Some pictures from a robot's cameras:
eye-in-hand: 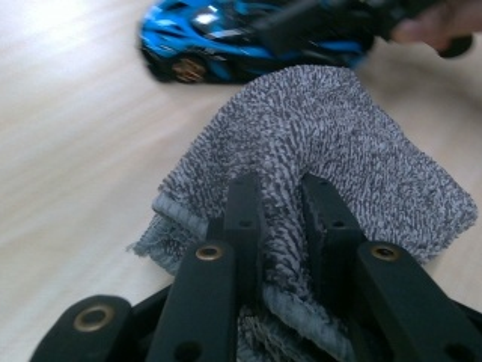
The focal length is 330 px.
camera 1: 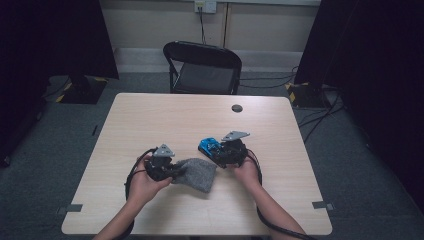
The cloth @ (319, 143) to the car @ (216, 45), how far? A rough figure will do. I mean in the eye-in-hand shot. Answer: It comes to 0.13 m.
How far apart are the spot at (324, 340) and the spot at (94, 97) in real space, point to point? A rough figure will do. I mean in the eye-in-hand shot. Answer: Roughly 0.18 m in a straight line.
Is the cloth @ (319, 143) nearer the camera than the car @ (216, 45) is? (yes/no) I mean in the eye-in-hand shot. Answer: yes
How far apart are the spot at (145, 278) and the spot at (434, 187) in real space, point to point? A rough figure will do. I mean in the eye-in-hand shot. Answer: Just about 0.12 m.
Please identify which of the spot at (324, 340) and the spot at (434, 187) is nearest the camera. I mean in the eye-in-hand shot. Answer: Looks like the spot at (324, 340).
